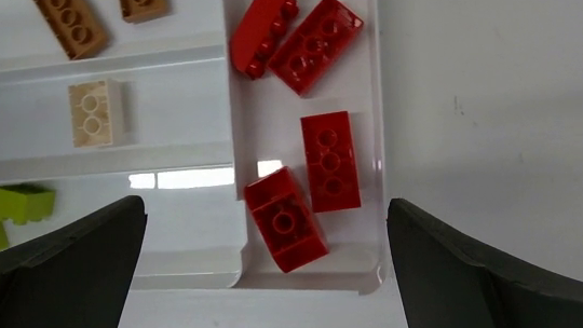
What does the red lego seen at column 286, row 223 measure lengthwise in cm? Just the number.
6.1
need distance the red lego seen at column 286, row 223 to the yellow-green lego seen at column 25, row 202
Use cm. Just the number.
18.7
Would you mind estimating how wide the red lego seen at column 286, row 223 is in cm? Just the number.
3.4
